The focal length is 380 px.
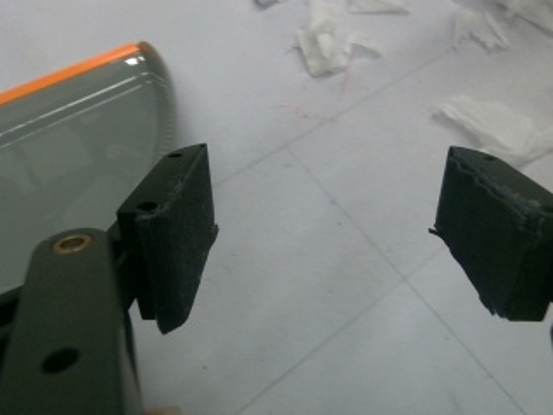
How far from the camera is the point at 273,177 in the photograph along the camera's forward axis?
0.196 m

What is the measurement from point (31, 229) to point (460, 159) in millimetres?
189

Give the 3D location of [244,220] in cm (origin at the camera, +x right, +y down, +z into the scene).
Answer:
(-1.5, 0.6, 18.4)

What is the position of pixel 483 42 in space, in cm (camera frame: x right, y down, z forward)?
(13.5, -10.8, 23.5)

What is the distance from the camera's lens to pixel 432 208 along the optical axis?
18.1 cm

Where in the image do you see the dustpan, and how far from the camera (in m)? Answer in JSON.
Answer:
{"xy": [31, 147], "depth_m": 0.210}

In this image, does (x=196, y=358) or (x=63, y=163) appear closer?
(x=196, y=358)

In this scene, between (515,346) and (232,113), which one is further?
(232,113)

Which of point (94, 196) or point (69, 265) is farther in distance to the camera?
point (94, 196)

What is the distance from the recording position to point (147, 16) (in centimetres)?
26.4

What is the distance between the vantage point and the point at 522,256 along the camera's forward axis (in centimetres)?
7.3

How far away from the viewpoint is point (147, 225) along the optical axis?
7.7cm

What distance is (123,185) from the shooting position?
195 millimetres

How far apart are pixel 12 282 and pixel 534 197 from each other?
20.1cm

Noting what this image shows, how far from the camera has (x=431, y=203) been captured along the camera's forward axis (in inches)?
7.19

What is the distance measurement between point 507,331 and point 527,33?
0.201m

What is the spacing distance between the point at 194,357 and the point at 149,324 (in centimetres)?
2.5

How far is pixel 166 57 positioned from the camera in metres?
0.243
